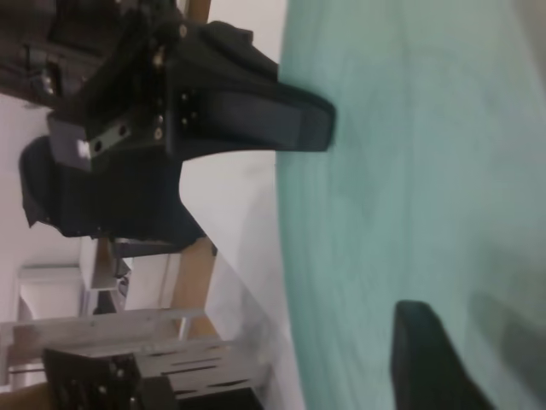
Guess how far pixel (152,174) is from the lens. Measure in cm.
100.8 cm
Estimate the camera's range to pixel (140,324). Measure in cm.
79.9 cm
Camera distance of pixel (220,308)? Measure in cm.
93.7 cm
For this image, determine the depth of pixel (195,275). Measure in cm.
109.7 cm
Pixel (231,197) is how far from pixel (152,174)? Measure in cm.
42.1 cm
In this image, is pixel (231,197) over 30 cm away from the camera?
yes
